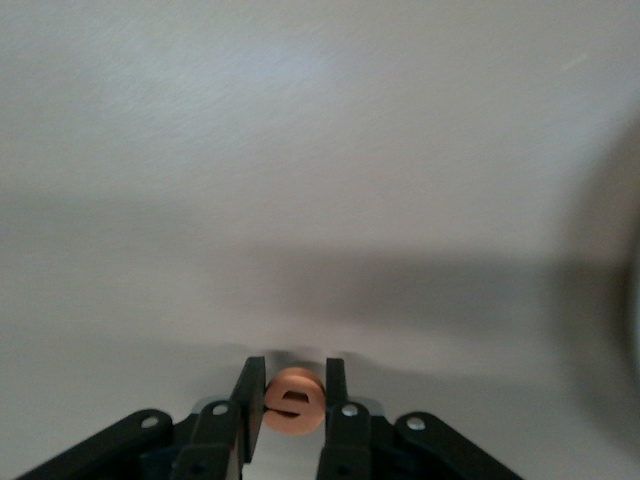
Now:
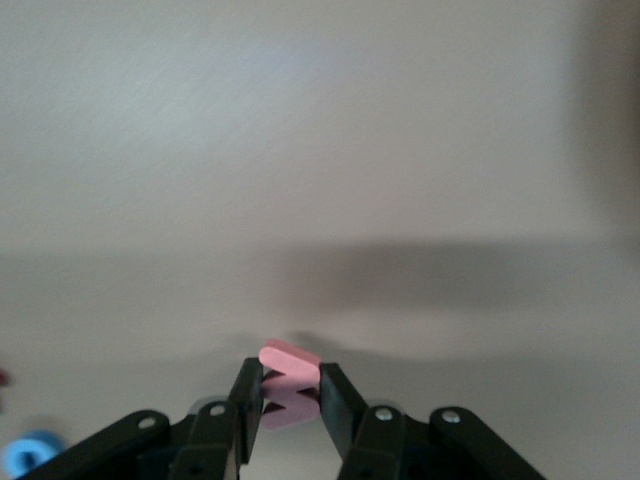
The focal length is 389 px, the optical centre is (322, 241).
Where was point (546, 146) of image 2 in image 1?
[511, 312]
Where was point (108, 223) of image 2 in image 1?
[75, 307]
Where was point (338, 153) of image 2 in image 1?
[309, 283]
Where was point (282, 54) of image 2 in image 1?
[270, 180]
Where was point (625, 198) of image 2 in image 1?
[577, 373]
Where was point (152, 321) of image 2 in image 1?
[104, 405]
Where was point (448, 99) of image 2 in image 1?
[424, 252]
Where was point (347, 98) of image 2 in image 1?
[327, 233]
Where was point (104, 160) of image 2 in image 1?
[81, 247]
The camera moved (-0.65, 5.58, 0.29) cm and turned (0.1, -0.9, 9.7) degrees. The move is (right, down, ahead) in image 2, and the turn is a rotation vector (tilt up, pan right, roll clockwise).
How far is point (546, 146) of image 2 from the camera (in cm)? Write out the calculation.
Match in image 1: (511, 312)
Lens distortion: small
Corrected for the turn = (511, 312) rotated by (-0.1, 0.9, -9.7) degrees = (528, 280)
Parallax in y = 280 - 146 = 134 px
Pixels from centre = 280 - 241 = 39 px
Depth = (focal length * move down - pixels from centre * move ahead) / parallax = (389 * 5.58 - 39 * 0.29) / 134 = (2170.62 - 11.31) / 134 = 2159.31 / 134 = 16.1 cm
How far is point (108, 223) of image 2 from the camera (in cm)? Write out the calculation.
Match in image 1: (75, 307)
Lens distortion: small
Corrected for the turn = (75, 307) rotated by (-0.1, 0.9, -9.7) degrees = (98, 347)
Parallax in y = 347 - 223 = 124 px
Pixels from centre = 347 - 241 = 106 px
Depth = (focal length * move down - pixels from centre * move ahead) / parallax = (389 * 5.58 - 106 * 0.29) / 124 = (2170.62 - 30.74) / 124 = 2139.88 / 124 = 17.3 cm
